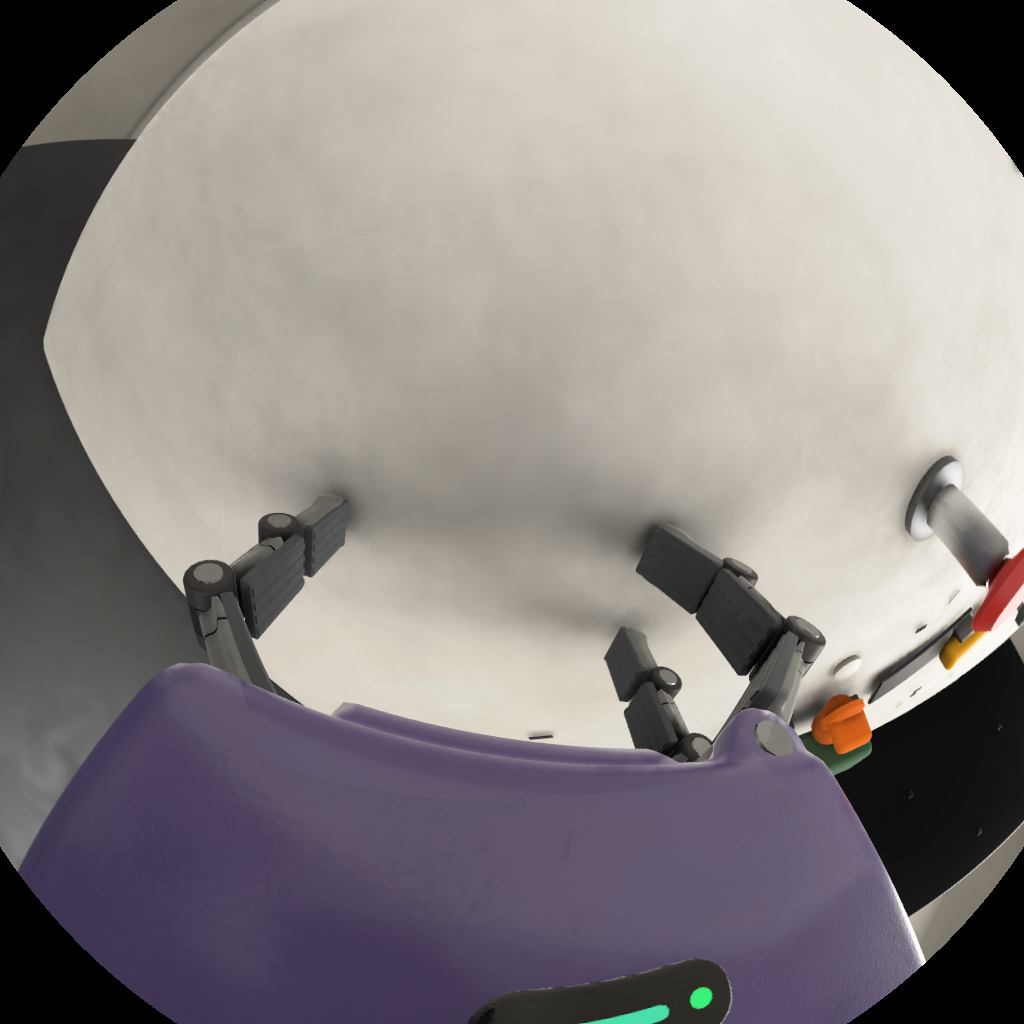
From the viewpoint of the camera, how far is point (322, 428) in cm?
12.1

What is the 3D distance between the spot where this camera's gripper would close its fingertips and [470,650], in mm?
75

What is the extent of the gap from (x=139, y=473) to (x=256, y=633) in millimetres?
181

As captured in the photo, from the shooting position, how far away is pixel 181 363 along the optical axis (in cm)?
10.5

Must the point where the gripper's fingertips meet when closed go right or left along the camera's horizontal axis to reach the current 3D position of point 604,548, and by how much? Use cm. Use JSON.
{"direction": "right", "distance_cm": 4.3}

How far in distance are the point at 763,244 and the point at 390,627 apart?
9.16 inches

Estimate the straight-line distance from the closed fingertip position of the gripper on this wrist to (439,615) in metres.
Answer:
0.053

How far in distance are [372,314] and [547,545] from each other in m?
0.104

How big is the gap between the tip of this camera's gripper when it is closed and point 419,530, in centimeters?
3.4

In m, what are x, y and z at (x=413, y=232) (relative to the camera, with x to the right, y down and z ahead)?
(-0.028, -0.079, 0.081)

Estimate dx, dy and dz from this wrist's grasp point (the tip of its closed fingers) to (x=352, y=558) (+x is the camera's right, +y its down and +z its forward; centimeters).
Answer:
(-6.8, 0.1, 1.4)

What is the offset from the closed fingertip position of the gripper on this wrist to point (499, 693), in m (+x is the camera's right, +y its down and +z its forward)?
(-0.002, 0.099, 0.077)

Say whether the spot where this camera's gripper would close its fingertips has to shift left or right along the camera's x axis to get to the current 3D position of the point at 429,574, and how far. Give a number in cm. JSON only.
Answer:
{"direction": "left", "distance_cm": 3.0}

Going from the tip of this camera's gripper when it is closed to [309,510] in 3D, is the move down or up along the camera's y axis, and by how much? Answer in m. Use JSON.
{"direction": "up", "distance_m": 0.021}

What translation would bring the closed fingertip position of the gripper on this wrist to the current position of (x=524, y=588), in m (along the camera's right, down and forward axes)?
(0.012, 0.013, 0.013)

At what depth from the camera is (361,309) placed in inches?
3.75

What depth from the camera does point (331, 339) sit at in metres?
0.101

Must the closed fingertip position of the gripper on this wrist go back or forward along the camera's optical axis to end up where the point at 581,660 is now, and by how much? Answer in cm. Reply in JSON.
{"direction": "forward", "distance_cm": 4.5}

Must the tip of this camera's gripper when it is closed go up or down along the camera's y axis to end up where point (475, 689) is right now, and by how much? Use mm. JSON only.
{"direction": "down", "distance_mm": 96}

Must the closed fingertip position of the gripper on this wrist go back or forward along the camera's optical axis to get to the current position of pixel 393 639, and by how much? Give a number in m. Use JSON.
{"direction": "forward", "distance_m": 0.050}
